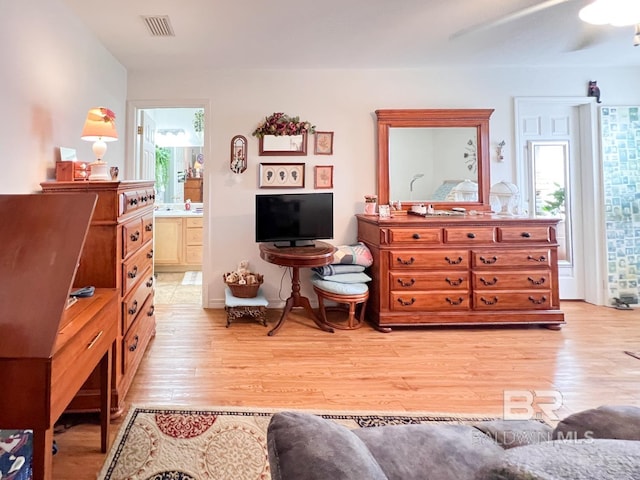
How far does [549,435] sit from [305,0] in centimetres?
276

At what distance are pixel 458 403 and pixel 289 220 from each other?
2.12 meters

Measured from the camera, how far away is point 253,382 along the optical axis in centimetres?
228

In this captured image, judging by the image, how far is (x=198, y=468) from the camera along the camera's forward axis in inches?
60.2

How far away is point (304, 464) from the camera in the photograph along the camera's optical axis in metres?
0.59

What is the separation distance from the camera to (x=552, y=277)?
130 inches

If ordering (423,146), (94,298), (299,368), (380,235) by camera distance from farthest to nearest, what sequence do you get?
(423,146), (380,235), (299,368), (94,298)

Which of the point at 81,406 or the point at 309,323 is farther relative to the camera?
the point at 309,323

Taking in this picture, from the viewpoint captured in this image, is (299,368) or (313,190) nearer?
(299,368)

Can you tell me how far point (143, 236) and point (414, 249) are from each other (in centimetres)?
224

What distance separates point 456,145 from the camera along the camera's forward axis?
12.8 feet

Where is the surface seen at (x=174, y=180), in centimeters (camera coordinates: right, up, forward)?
(-263, 108, 639)

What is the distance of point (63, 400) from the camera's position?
1.14m

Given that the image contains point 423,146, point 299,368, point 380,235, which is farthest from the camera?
point 423,146

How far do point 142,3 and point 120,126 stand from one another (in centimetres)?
147

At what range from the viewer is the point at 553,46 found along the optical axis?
334 centimetres

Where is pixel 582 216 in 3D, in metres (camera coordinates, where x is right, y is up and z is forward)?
(3.01, 0.27, 4.05)

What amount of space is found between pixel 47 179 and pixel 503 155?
165 inches

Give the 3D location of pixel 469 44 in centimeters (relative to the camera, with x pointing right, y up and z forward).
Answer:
(139, 181, 328)

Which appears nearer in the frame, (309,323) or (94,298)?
(94,298)

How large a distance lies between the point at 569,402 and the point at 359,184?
2612 millimetres

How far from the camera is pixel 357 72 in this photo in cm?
382

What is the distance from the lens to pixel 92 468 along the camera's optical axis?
5.05ft
